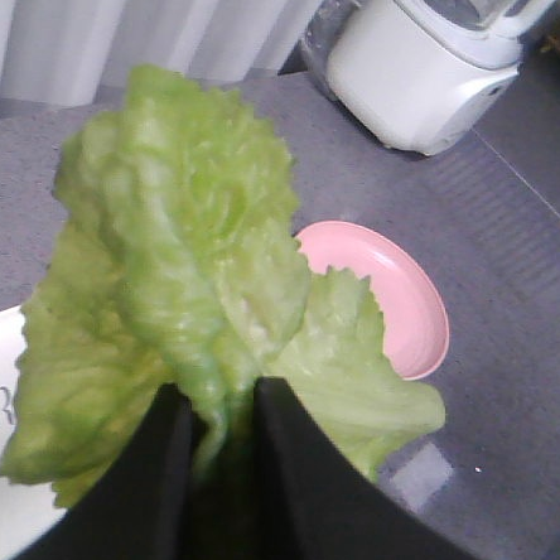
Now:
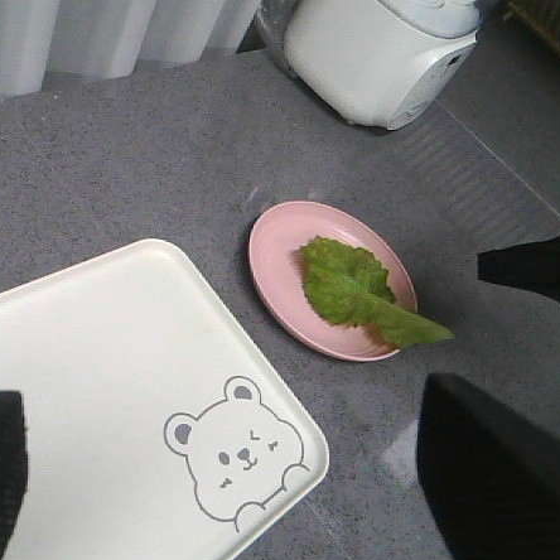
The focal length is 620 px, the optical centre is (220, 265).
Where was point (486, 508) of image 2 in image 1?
on the gripper
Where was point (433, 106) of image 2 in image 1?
[469, 134]
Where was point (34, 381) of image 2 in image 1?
hidden
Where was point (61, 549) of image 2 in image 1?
hidden
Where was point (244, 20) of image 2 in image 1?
[288, 43]
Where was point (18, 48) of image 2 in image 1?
[74, 61]
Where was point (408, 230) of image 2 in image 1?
[440, 255]
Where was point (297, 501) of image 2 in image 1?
hidden
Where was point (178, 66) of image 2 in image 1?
[223, 84]
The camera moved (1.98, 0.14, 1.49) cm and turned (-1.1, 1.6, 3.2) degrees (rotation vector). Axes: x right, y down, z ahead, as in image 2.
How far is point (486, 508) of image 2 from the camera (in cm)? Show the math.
Match in image 1: it moves with the camera, so can't triangulate
Estimated depth ≈ 9.6 cm
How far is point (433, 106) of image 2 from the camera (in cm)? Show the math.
Match in image 1: (469, 134)
Lens distortion: small
Without the rotation = (469, 134) rotated by (1.1, -1.6, -3.2) degrees = (442, 110)
Parallax in x = 442 - 433 = 9 px, too small to triangulate
Estimated depth ≈ 100.7 cm
